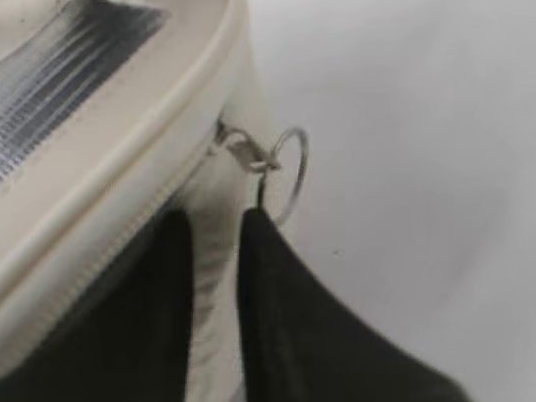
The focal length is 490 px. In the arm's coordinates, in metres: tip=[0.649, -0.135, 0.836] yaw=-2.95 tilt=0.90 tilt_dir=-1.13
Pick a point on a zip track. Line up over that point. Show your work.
Zip track: at (89, 261)
Going straight down, the gripper lands at: (254, 281)
Offset right in the image ≈ -0.012 m
Offset up in the image ≈ -0.009 m (measured parallel to the ground, though from here the point appears above the landing spot)
Image right, in the arm's axes = (cos(yaw), sin(yaw)) = (cos(-2.95), sin(-2.95)) = (-0.982, -0.190)
Image up, in the arm's axes = (-sin(yaw), cos(yaw)) = (0.190, -0.982)
Move = offset right · image right + offset up · image up = -0.012 · (-0.982, -0.190) + (-0.009) · (0.190, -0.982) = (0.010, 0.011) m
Target = tip + move = (0.649, -0.135) + (0.010, 0.011) = (0.659, -0.124) m
Length of the move = √(0.010² + 0.011²) = 0.015 m
Lined up already (within 0.02 m)? 0.015 < 0.02, so yes
